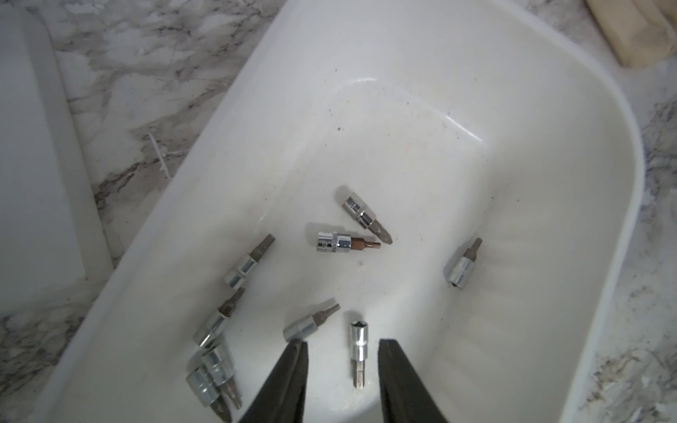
Input: Estimate the real-world distance between point 464,135 and point 251,357.
Output: Straight line: 18.8cm.
Input: Give me the range from the camera to point 464,135.
Output: Roughly 16.2cm.
Input: What is the distance between the camera and point 607,55?
Output: About 18.1cm.
Input: What depth would a depth sensor at the camera report for point 185,375?
Output: The depth is 13.1cm.
